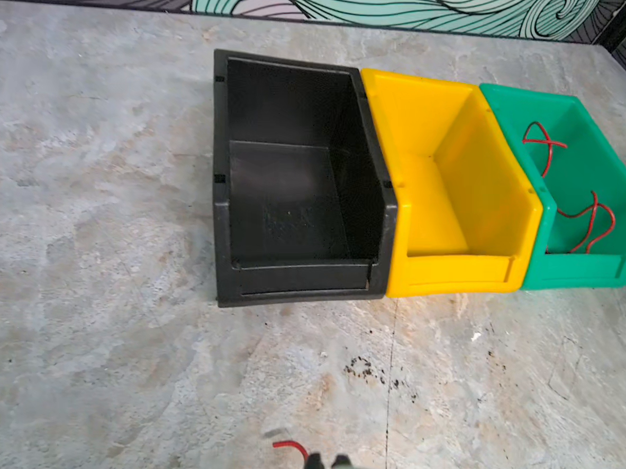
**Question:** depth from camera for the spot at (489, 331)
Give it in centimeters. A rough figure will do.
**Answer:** Along the camera's viewing axis, the spot at (489, 331) is 29 centimeters out.

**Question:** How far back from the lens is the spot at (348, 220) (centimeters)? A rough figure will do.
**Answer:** From the viewpoint of this photo, the spot at (348, 220) is 31 centimeters away.

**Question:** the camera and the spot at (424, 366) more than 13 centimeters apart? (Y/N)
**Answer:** Y

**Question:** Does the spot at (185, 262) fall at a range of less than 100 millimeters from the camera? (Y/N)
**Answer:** N

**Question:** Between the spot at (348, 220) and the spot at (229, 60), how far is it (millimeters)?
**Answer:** Straight-line distance, the spot at (229, 60) to the spot at (348, 220): 149 millimeters.

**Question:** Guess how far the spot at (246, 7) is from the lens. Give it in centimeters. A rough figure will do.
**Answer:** From where the picture was taken, the spot at (246, 7) is about 50 centimeters away.

